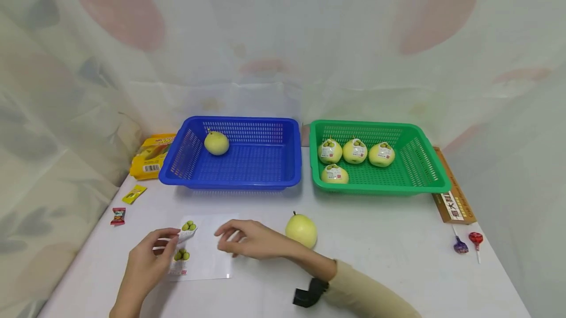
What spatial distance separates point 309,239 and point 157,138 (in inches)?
23.75

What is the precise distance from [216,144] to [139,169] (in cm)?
22.1

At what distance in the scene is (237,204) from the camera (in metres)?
0.585

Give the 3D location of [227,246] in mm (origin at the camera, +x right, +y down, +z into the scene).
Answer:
(-117, 183, 392)

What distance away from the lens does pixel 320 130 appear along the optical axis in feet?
2.217

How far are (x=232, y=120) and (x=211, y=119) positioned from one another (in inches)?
2.59

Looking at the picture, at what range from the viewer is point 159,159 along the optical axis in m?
0.599

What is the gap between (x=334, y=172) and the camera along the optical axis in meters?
0.567

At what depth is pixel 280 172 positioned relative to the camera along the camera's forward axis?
654 millimetres

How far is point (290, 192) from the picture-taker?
0.607m

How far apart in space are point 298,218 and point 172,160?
0.372 meters

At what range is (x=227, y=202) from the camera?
58.8 centimetres

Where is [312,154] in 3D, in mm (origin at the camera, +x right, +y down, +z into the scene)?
(65, -13, 579)

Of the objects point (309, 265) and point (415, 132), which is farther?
point (415, 132)

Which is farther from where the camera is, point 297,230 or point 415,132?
point 415,132

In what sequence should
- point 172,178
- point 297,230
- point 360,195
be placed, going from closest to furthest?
1. point 297,230
2. point 172,178
3. point 360,195

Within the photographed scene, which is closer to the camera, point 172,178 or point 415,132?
point 172,178

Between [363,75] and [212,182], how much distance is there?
20.87 inches

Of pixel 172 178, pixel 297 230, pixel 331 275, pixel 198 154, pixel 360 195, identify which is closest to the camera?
pixel 331 275

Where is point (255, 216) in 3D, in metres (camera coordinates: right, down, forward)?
(-0.090, 0.172, 0.563)

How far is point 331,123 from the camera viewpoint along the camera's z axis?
65.3 centimetres

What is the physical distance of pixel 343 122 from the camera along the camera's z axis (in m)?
0.648

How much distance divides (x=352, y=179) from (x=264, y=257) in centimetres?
39.0
